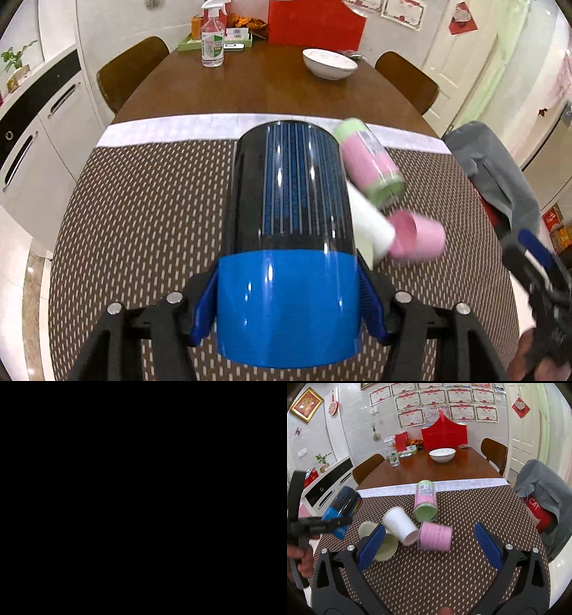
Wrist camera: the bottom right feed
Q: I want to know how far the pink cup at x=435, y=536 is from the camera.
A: Roughly 8.4 inches.
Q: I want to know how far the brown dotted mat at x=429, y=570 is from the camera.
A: Roughly 7.9 inches.
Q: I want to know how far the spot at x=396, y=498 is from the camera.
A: Roughly 17.2 inches.
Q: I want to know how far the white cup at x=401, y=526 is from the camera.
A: Roughly 9.7 inches.
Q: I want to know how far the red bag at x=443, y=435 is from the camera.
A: Roughly 34.7 inches.
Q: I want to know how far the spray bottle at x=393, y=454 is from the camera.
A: Roughly 28.0 inches.
